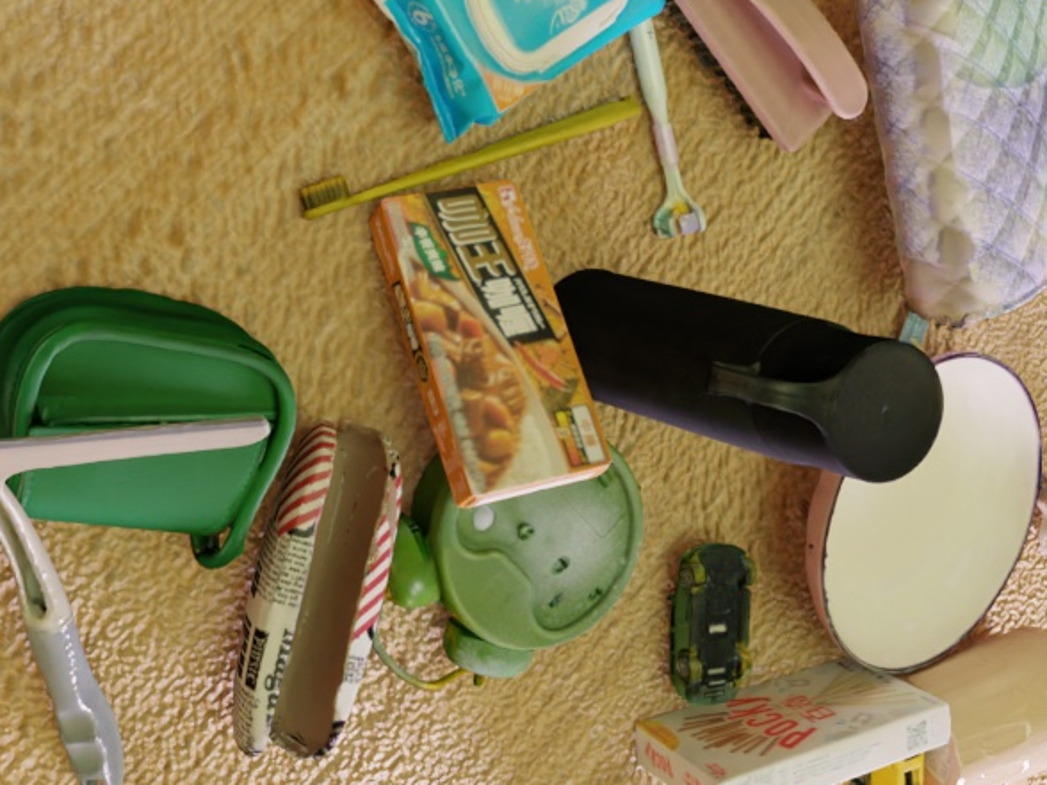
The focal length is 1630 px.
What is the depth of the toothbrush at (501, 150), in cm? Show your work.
Edges: (301, 204), (638, 103)
Actual size across the line of sight ≈ 17.5 cm
Size in pixels = √((638 − 301)² + (204 − 103)²) = 352 px
Distance = focal length × actual size / size in pixels = 1630 × 17.5 / 352 = 81.0 cm
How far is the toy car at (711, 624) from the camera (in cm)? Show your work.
Edges: (713, 542), (706, 704)
Actual size across the line of sight ≈ 9.0 cm
Size in pixels = √((713 − 706)² + (704 − 542)²) = 162 px
Distance = focal length × actual size / size in pixels = 1630 × 9.0 / 162 = 90.6 cm
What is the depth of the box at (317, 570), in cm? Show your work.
Edges: (362, 426), (283, 748)
Actual size across the line of sight ≈ 15.8 cm
Size in pixels = √((362 − 283)² + (748 − 426)²) = 332 px
Distance = focal length × actual size / size in pixels = 1630 × 15.8 / 332 = 77.6 cm
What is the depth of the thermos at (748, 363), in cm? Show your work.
Edges: (568, 331), (940, 424)
Actual size across the line of sight ≈ 17.7 cm
Size in pixels = √((940 − 568)² + (424 − 331)²) = 383 px
Distance = focal length × actual size / size in pixels = 1630 × 17.7 / 383 = 75.3 cm
